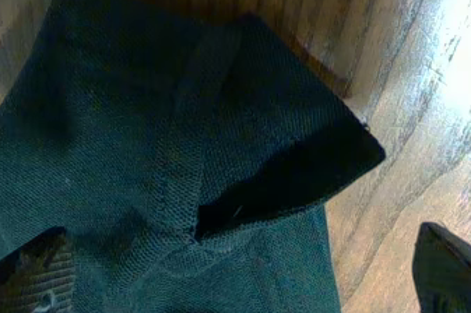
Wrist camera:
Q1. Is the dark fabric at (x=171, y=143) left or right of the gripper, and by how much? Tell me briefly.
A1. 1.6 cm left, more or less.

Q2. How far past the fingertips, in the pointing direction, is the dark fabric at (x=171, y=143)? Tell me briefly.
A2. The dark fabric at (x=171, y=143): 1.8 cm.

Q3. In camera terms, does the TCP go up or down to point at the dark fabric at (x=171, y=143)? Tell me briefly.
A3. Looks like up.

